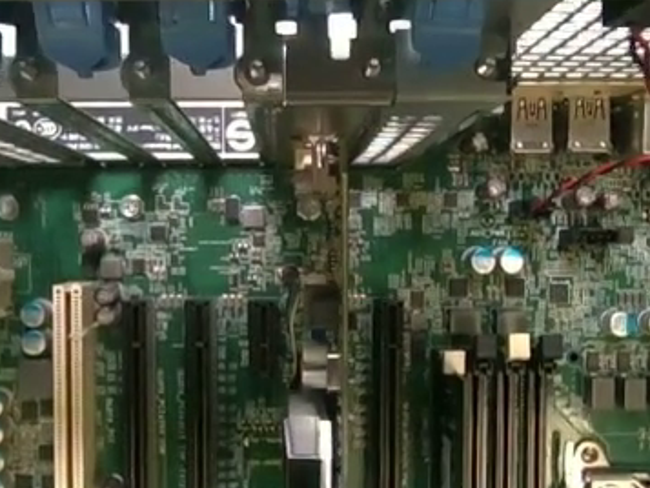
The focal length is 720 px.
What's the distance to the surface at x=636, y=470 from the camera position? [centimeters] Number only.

24.2

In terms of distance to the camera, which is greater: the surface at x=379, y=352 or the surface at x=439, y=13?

surface at x=379, y=352

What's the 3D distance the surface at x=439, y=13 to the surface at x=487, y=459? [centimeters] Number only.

16.5

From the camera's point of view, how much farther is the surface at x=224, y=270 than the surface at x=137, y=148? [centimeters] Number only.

3.8

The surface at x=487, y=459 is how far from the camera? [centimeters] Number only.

23.5

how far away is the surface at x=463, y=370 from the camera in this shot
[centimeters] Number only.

22.1

